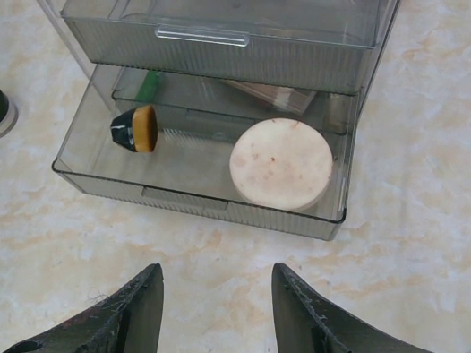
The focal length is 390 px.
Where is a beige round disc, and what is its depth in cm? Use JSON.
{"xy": [281, 157], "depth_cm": 33.5}
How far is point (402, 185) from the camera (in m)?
0.388
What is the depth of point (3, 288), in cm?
39.9
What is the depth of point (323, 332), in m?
0.082
